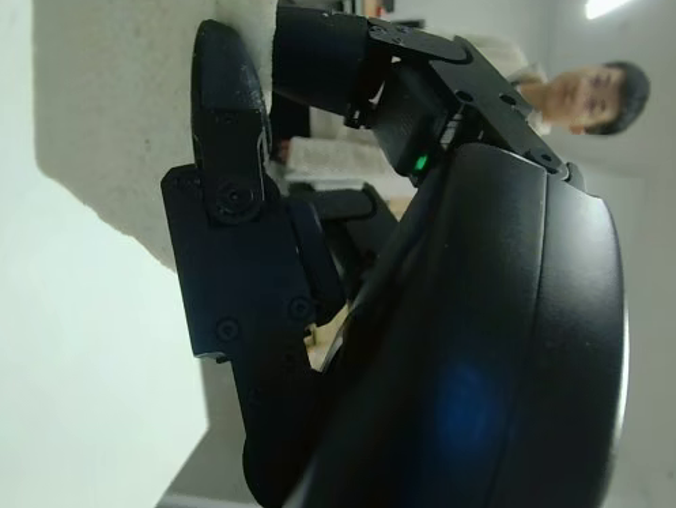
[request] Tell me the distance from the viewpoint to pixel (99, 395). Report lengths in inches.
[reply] Around 18.4 in.
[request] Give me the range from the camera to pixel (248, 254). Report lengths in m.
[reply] Somewhere near 0.077 m.
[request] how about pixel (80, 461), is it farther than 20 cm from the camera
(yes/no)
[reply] Yes.
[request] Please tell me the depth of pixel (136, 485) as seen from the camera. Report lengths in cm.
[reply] About 53.9 cm from the camera.
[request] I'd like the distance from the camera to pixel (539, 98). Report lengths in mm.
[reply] Roughly 1202 mm from the viewpoint.
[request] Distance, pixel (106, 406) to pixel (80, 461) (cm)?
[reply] About 5.8 cm, straight-line.
